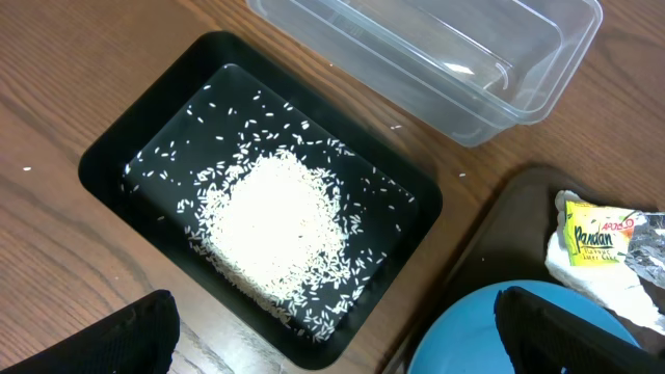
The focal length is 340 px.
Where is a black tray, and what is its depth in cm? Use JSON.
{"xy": [220, 63], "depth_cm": 34.2}
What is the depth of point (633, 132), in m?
0.356
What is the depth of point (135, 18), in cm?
35.7
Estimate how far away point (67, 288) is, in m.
0.298
